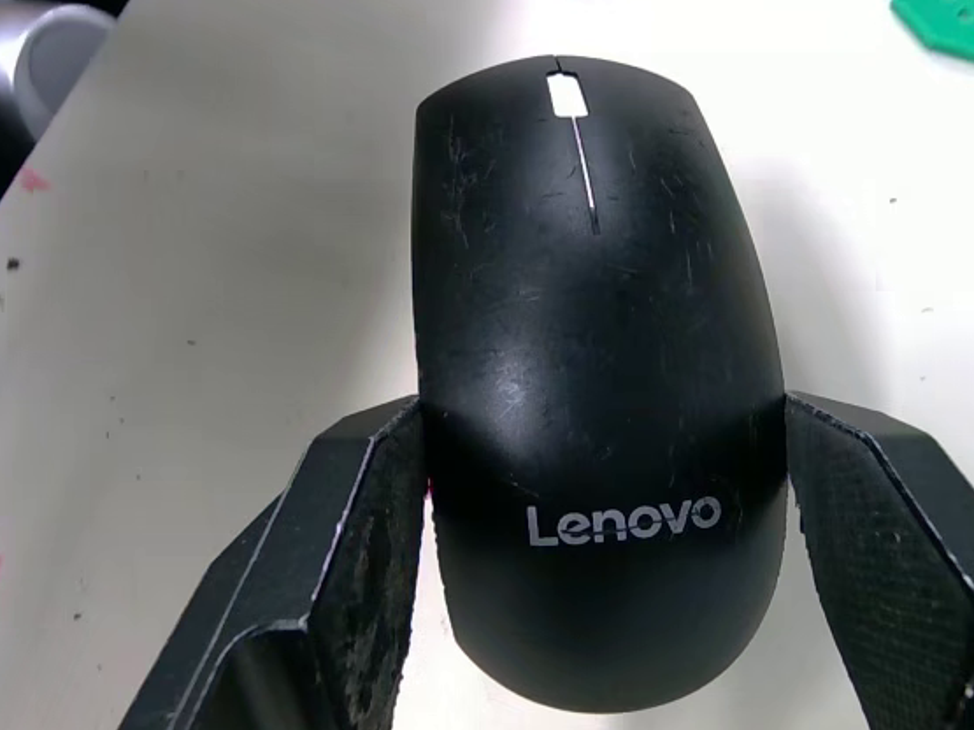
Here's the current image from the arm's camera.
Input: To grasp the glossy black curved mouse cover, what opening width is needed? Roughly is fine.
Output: 6 centimetres
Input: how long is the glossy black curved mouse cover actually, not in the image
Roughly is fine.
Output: 11 centimetres
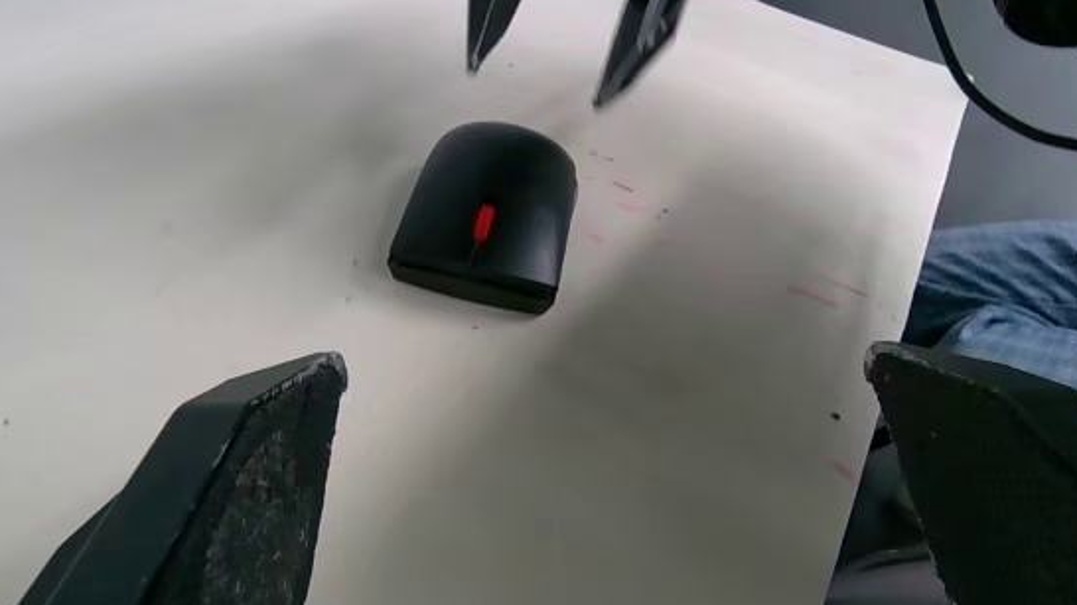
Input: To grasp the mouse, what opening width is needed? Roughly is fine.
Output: 6 centimetres
